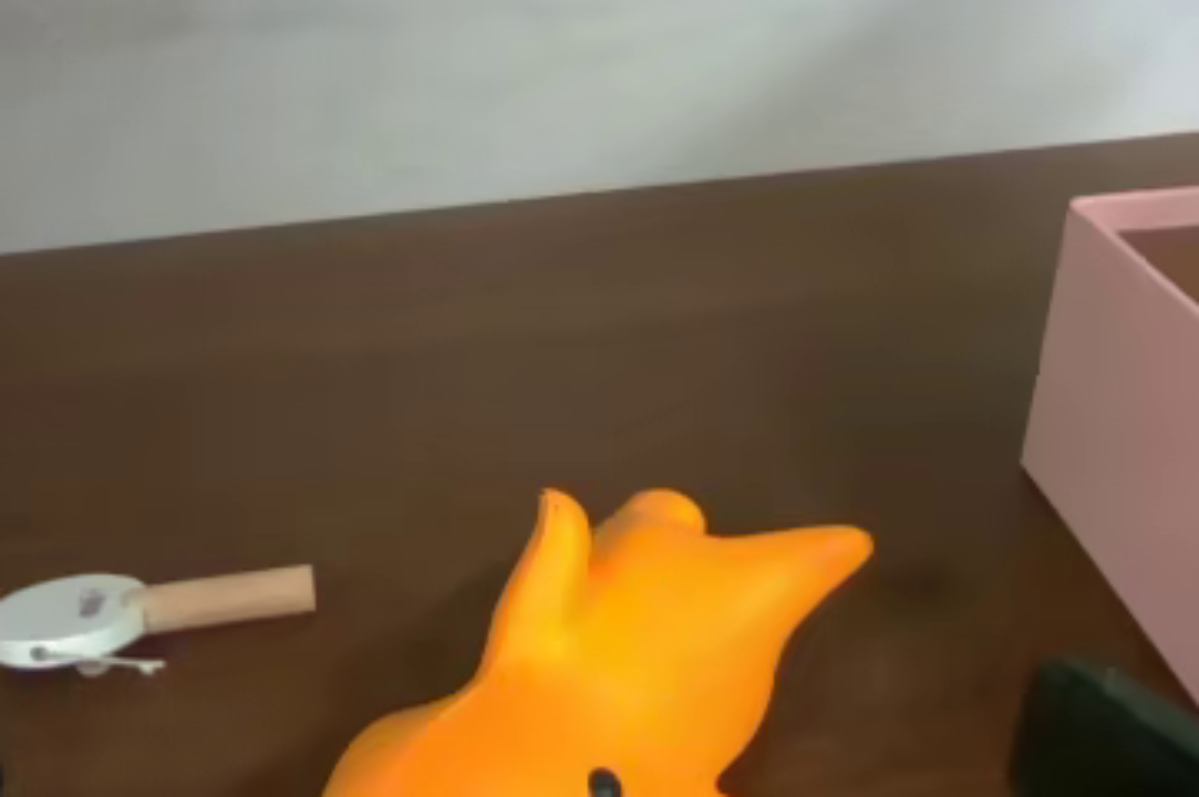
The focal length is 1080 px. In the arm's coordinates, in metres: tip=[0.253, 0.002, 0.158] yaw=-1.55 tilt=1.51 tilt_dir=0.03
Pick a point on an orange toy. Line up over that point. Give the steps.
Orange toy: pixel (519, 788)
Where the gripper would land: below the image
Offset right in the image ≈ -0.007 m
Offset up in the image ≈ 0.075 m
Image right, in the arm's axes = (cos(yaw), sin(yaw)) = (cos(-1.55), sin(-1.55)) = (0.021, -1.000)
Image up, in the arm's axes = (-sin(yaw), cos(yaw)) = (1.000, 0.021)
Move = offset right · image right + offset up · image up = -0.007 · (0.021, -1.000) + 0.075 · (1.000, 0.021) = (0.075, 0.009) m
New position = tip + move = (0.253, 0.002) + (0.075, 0.009) = (0.328, 0.011) m
Distance to move = √(0.075² + 0.009²) = 0.076 m
Lined up before the move (within 0.02 m)? 0.076 ≥ 0.02, so no
